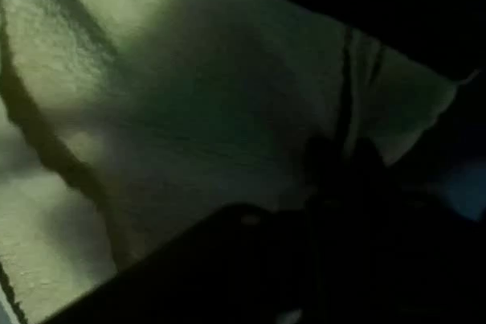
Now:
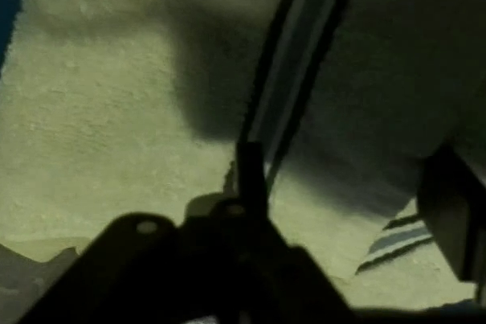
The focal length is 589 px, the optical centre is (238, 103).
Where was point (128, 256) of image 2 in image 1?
on the gripper
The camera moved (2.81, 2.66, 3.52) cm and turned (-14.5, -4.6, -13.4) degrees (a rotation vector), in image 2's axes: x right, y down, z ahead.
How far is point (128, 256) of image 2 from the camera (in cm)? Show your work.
In image 1: it moves with the camera, so can't triangulate
Depth: about 10.8 cm
